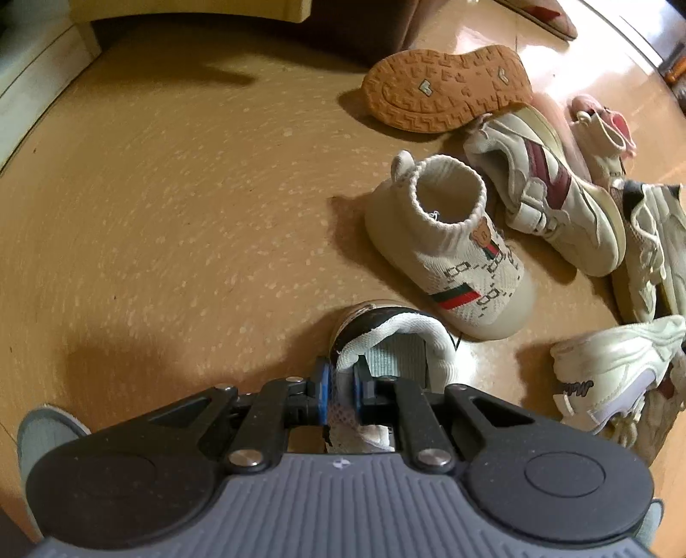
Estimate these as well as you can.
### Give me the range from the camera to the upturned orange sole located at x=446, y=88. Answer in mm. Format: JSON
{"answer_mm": 208}

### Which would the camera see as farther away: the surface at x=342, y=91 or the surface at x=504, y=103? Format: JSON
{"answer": "surface at x=342, y=91"}

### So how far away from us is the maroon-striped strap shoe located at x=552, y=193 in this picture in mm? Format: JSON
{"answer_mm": 188}

